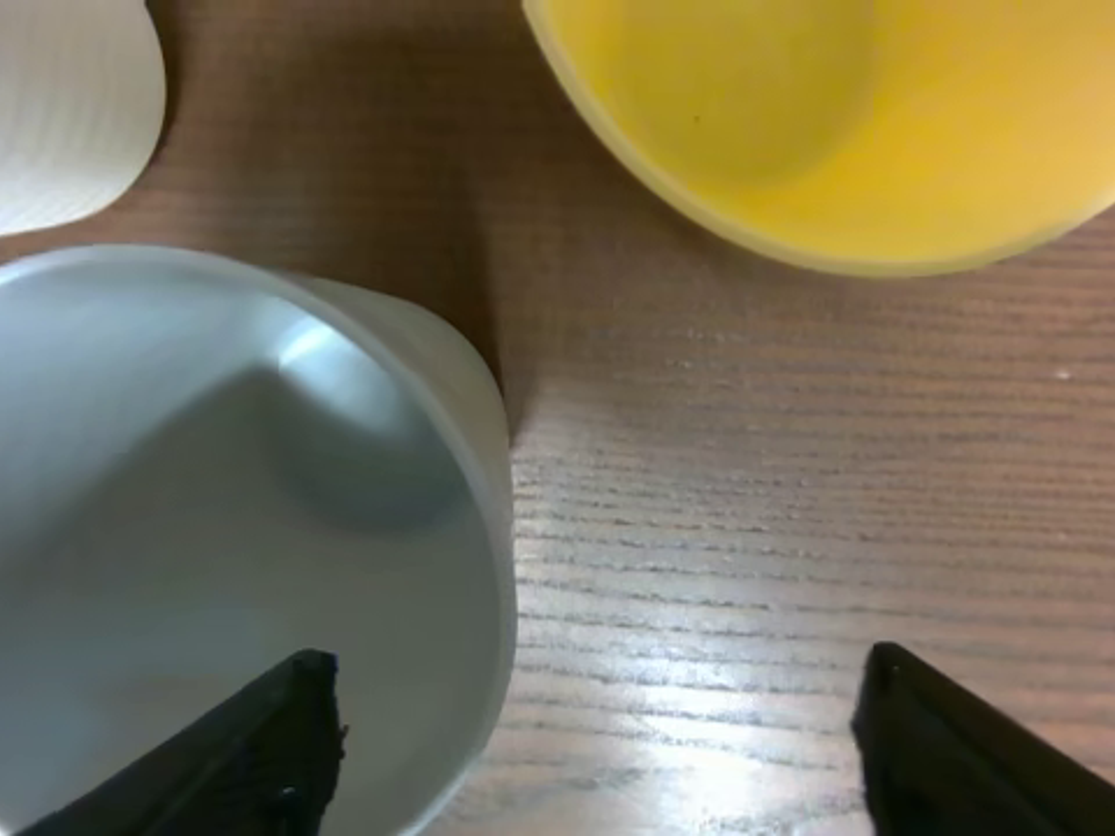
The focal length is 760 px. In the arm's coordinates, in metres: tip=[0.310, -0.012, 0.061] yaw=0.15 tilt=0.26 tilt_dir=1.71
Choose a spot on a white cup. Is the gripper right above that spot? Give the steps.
White cup: at (170, 442)
Spot straight below the gripper: (577, 505)
Offset right in the picture ≈ -0.074 m
Offset up in the picture ≈ 0.021 m
Picture right, in the arm's axes = (cos(yaw), sin(yaw)) = (cos(0.15), sin(0.15)) = (0.989, 0.149)
Picture up, in the arm's axes = (-sin(yaw), cos(yaw)) = (-0.149, 0.989)
Move = offset right × picture right + offset up × picture up = -0.074 × (0.989, 0.149) + 0.021 × (-0.149, 0.989) = (-0.076, 0.010) m
New position = tip + move = (0.310, -0.012) + (-0.076, 0.010) = (0.234, -0.002) m
Length of the move = √((-0.076)² + 0.010²) = 0.077 m
Lined up (within 0.02 m)? 0.077 ≥ 0.02, so no
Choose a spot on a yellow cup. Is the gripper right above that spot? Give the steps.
Yellow cup: at (888, 138)
Spot straight below the gripper: (577, 505)
Offset right in the picture ≈ 0.055 m
Offset up in the picture ≈ 0.076 m
Picture right, in the arm's axes = (cos(yaw), sin(yaw)) = (cos(0.15), sin(0.15)) = (0.989, 0.149)
Picture up, in the arm's axes = (-sin(yaw), cos(yaw)) = (-0.149, 0.989)
Move = offset right × picture right + offset up × picture up = 0.055 × (0.989, 0.149) + 0.076 × (-0.149, 0.989) = (0.043, 0.083) m
New position = tip + move = (0.310, -0.012) + (0.043, 0.083) = (0.353, 0.071) m
Length of the move = √(0.043² + 0.083²) = 0.093 m
Lined up (within 0.02 m)? 0.093 ≥ 0.02, so no
